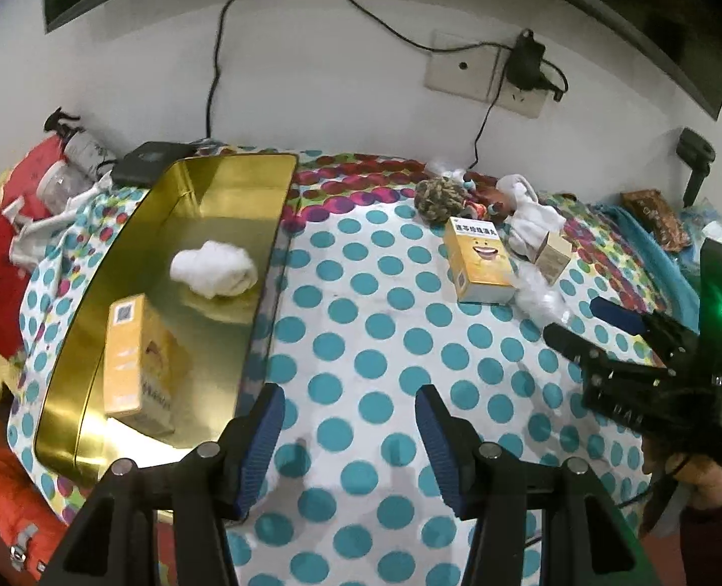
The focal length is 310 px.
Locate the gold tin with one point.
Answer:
(102, 362)

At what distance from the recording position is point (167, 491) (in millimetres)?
57

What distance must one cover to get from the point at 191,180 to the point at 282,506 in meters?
0.35

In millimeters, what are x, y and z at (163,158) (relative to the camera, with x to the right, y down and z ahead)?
(-280, -198, 347)

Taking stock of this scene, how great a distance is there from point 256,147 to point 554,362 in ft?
1.51

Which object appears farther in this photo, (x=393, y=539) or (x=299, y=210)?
(x=299, y=210)

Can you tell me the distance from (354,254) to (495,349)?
15.4 cm

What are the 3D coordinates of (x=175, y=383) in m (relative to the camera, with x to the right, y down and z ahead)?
(-0.137, 0.066, 0.192)

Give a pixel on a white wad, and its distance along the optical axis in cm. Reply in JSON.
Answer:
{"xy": [213, 272], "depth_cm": 21.2}

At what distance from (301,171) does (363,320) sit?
9.11 inches

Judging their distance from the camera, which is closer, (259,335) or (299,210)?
(259,335)

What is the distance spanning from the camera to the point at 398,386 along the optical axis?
216mm

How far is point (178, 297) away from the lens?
0.24 metres

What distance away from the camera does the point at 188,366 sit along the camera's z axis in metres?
0.20

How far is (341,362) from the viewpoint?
22.3cm

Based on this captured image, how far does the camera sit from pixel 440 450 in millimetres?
83

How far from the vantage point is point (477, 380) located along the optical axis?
8.78 inches

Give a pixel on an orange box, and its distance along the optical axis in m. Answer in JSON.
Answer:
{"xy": [140, 362], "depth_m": 0.147}

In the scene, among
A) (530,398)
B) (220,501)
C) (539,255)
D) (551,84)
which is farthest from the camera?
(551,84)

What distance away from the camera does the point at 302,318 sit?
0.24 meters
